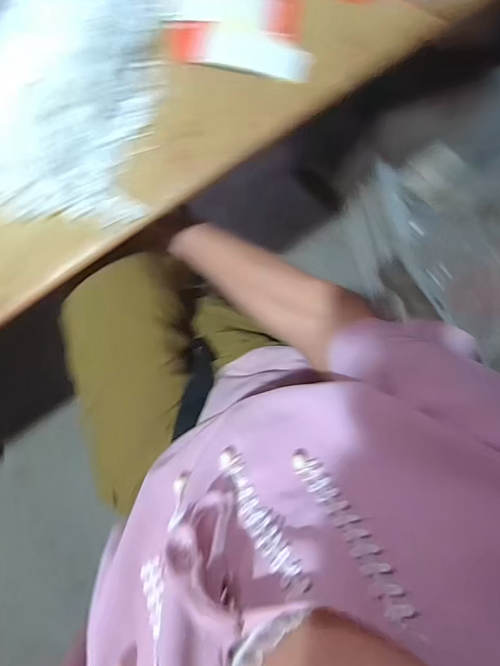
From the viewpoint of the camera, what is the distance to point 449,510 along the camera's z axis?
197 mm

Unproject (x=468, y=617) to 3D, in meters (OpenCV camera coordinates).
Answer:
(0.101, 0.131, 0.173)

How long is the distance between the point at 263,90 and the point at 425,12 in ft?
0.52

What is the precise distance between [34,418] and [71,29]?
3.925 feet

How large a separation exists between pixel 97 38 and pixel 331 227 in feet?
3.35

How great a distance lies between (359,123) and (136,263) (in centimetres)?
98.4

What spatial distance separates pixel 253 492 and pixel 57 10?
1.353ft

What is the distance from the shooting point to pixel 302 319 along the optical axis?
1.304ft

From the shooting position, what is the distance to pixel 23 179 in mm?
333

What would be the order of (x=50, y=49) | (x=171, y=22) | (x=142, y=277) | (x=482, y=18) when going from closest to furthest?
(x=50, y=49), (x=171, y=22), (x=142, y=277), (x=482, y=18)

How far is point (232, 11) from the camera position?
0.34 m

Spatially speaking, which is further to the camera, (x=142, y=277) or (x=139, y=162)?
(x=142, y=277)

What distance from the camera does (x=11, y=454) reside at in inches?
48.08

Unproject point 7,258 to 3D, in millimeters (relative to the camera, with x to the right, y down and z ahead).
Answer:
(-229, -71, 354)

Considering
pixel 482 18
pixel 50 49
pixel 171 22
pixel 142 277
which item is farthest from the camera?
pixel 482 18

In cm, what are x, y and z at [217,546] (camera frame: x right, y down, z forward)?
(-2.0, 12.9, 22.6)

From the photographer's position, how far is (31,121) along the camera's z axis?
31.2 centimetres

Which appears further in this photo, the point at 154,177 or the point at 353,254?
the point at 353,254

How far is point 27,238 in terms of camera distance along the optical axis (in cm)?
35.2

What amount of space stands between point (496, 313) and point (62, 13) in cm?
87.1

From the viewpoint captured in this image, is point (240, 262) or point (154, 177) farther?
point (240, 262)

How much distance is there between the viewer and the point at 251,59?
348mm

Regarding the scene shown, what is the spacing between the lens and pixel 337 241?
1192mm
